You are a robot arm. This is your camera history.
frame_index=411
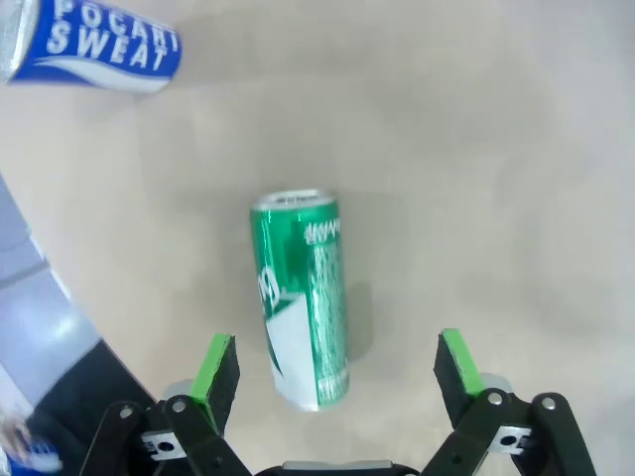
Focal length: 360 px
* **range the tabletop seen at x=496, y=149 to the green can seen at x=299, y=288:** 14 cm
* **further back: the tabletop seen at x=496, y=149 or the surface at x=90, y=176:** the surface at x=90, y=176
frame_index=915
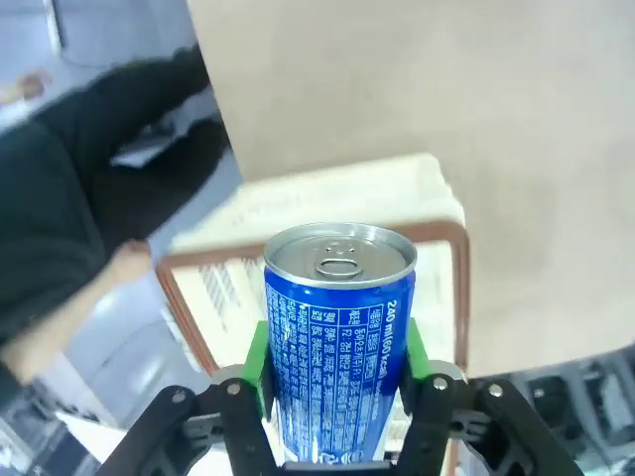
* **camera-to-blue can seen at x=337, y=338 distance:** 11 cm
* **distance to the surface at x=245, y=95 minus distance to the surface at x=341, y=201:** 9 cm
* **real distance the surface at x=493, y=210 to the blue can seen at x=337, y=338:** 38 cm
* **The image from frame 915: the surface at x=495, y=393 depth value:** 9 cm
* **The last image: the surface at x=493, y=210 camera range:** 41 cm
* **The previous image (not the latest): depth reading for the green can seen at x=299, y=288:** 19 cm
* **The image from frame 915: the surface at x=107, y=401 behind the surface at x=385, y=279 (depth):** 219 cm
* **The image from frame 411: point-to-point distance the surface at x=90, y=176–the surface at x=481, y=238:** 30 cm
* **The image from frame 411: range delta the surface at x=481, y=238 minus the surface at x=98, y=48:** 6 cm
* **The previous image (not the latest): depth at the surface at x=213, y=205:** 24 cm
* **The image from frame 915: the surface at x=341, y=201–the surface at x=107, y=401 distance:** 287 cm
